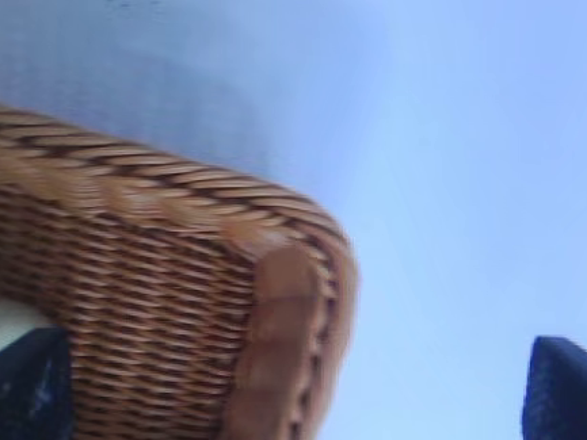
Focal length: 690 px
> The surface at [551, 433] or the surface at [492, 257], farther from camera?
I'd go with the surface at [492, 257].
> How far into the scene is the surface at [399, 251], counting from the camera (cm)?
Looks like 32.1 centimetres.
> How far into the scene is the surface at [46, 291], counting from the camera (cm)?
Roughly 30.0 centimetres from the viewpoint.
> what depth is the surface at [260, 134] at
Measure in cm.
30.6 centimetres, roughly.
> How far is the surface at [349, 157] from me, looking through this camera (cm)?
Around 31.3 centimetres.
> Tell me the distance from the viewpoint to the surface at [410, 95]. Measure in cm.
It's roughly 31.5 centimetres from the lens.
> how far is it the surface at [260, 134] to the surface at [551, 433]
Measure in cm.
I'd say 21.6 centimetres.
